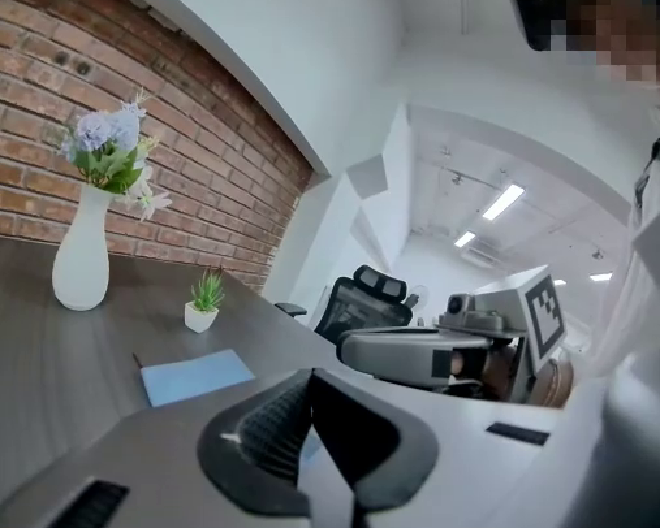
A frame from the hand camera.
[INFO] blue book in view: Yes
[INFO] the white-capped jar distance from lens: Not in view
